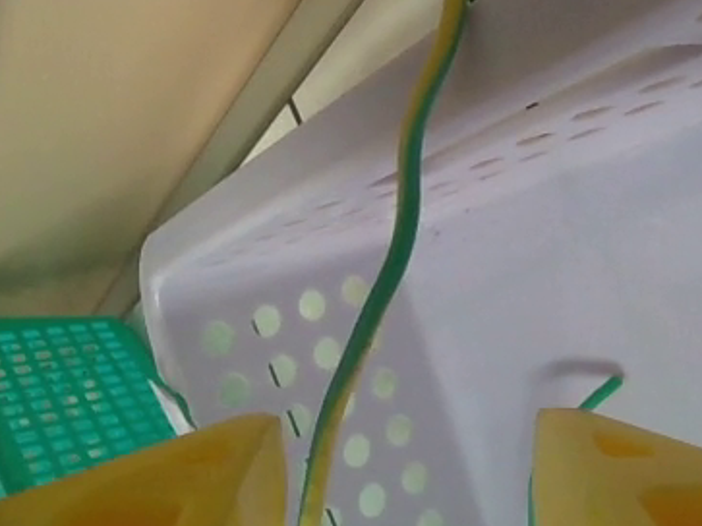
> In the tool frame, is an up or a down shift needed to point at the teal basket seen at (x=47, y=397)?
In the gripper frame, the vertical direction toward the teal basket seen at (x=47, y=397) is down.
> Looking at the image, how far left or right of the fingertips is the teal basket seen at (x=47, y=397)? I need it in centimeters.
Something like 18 cm left.
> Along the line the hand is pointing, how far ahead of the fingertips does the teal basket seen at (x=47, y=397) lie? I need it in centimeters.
The teal basket seen at (x=47, y=397) is 23 cm ahead.
